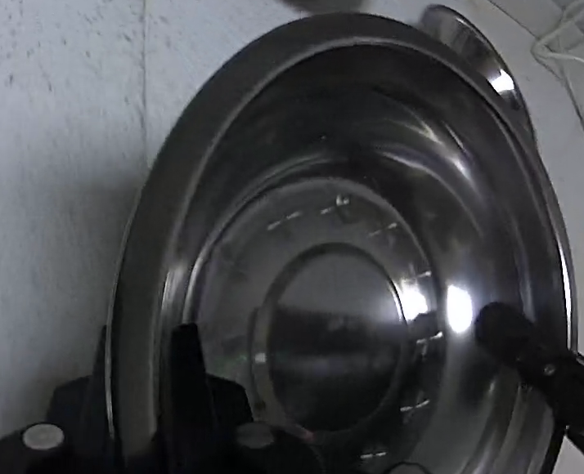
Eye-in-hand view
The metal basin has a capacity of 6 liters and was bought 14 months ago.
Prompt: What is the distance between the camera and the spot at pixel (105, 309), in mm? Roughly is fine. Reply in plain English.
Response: The spot at pixel (105, 309) sits about 153 millimeters away.

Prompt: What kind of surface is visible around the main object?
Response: It is a pale, whitish surface with dark specks and a thin seam line.

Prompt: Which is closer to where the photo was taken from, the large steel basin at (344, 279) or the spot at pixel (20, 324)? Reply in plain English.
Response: The closer one is the spot at pixel (20, 324).

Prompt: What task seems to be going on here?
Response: A gripper seems to be grasping or handling the rim of a shiny metal basin.

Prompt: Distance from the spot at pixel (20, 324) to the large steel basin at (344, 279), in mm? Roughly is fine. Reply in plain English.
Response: roughly 108 millimeters

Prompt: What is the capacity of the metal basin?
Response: The metal basin has a capacity of 6 liters.

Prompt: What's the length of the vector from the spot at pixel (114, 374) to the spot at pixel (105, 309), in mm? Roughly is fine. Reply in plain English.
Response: roughly 75 millimeters

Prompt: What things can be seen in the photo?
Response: metal basin, another shiny metal object, black gripper fingers, pale cable

